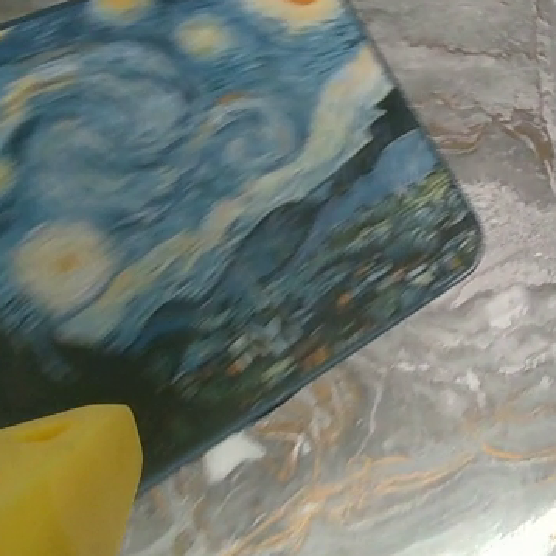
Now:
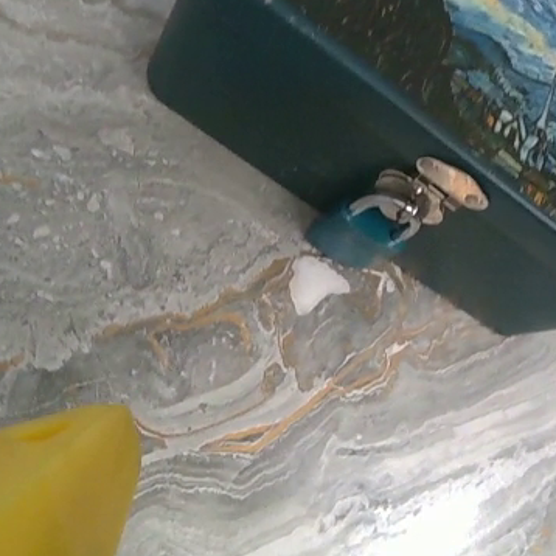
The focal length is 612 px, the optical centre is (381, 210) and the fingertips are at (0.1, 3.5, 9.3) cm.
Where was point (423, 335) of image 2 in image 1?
[339, 496]
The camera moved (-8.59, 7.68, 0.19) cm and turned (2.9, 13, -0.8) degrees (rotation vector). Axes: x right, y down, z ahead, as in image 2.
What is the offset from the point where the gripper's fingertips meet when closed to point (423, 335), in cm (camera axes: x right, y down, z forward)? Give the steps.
Match in image 1: (339, 496)
Lens distortion: small
Corrected for the turn = (339, 496) rotated by (-2.9, -13, 0.8) degrees = (187, 547)
Parallax in x = 187 - 423 = -236 px
Pixels from centre = 187 - 381 = -194 px
Depth = (focal length * move right - pixels from centre * move ahead) / parallax = (612 * (-8.59) - (-194) * 0.19) / (-236) = (-5257.08 - (-36.86)) / (-236) = -5220.22 / (-236) = 22.1 cm
Right of the camera = (x - centre x) * depth / focal length = (423 - 381) * 22.1 / 612 = 1.5 cm
Down from the camera = (y - centre y) * depth / focal length = (335 - 210) * 22.1 / 612 = 4.5 cm
From the fingertips = (right, down, depth) - fingertips = (1.5, 4.5, 22.1) - (0.1, 3.5, 9.3) = (1.4, 1.0, 12.8) cm
Between the fingers? no
